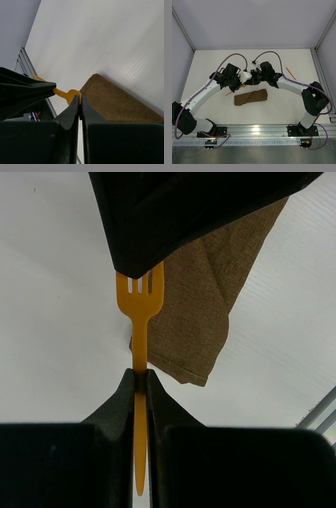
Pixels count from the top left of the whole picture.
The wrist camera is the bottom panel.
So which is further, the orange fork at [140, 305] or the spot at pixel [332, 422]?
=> The spot at pixel [332, 422].
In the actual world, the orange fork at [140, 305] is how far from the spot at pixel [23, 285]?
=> About 0.195 m.
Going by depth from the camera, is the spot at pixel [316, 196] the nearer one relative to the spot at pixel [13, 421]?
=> Yes.
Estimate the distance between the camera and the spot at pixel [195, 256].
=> About 0.228 m.
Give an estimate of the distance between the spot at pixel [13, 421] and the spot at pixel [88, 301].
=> About 0.183 m.
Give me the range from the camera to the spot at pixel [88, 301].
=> About 0.272 m.
